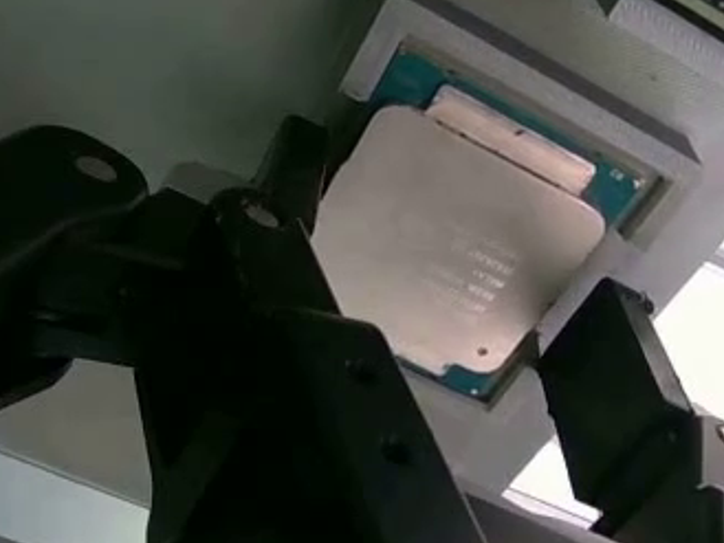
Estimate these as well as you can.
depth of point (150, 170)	15.9 cm.
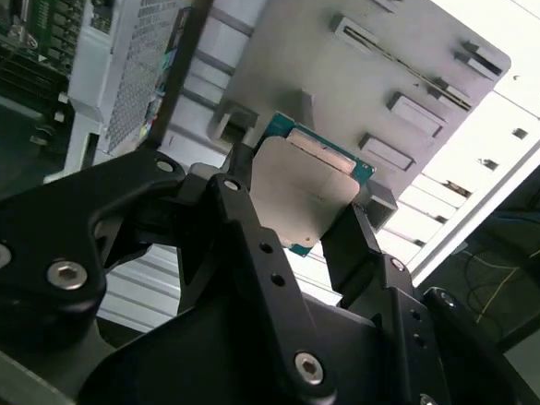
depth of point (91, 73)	19.0 cm.
